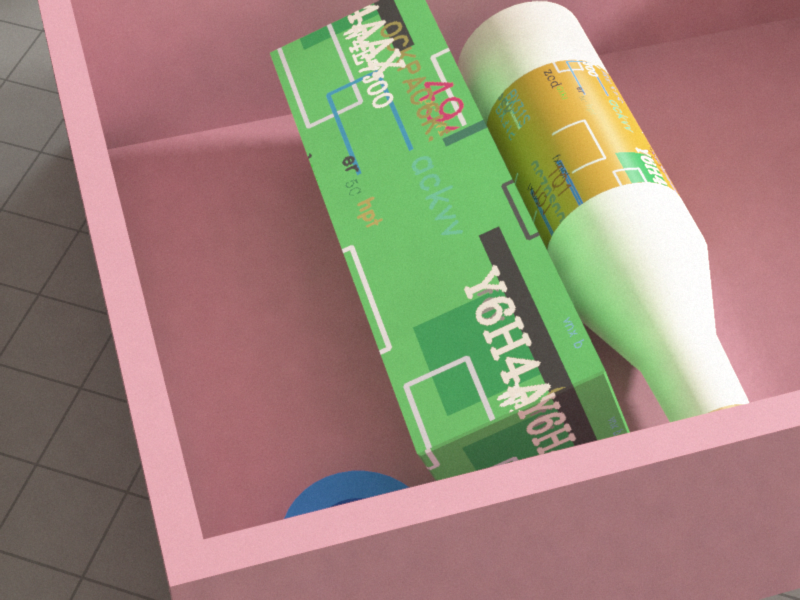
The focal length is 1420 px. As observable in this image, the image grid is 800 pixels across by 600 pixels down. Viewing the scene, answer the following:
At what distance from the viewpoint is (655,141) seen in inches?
25.98

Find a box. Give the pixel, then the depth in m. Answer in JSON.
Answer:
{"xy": [442, 246], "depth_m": 0.507}

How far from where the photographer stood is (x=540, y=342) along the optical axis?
1.553 ft

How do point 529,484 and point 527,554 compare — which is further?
point 527,554

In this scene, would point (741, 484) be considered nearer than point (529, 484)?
No

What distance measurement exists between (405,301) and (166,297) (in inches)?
5.42

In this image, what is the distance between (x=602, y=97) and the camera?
23.34 inches

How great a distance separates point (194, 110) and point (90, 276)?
0.095 m

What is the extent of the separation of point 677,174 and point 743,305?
7.8 centimetres

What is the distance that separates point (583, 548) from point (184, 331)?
0.214 m

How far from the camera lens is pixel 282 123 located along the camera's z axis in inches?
26.03

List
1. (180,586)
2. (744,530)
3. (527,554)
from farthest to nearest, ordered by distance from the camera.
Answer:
(744,530)
(527,554)
(180,586)

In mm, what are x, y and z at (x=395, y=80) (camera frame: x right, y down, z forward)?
(-2, -86, 557)

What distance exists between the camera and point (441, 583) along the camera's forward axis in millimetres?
429

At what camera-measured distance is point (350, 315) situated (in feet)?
1.938

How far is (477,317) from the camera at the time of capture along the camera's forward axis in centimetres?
48.6

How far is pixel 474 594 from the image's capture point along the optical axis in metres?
0.442

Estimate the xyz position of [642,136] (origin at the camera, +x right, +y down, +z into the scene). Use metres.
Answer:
(0.101, -0.068, 0.590)
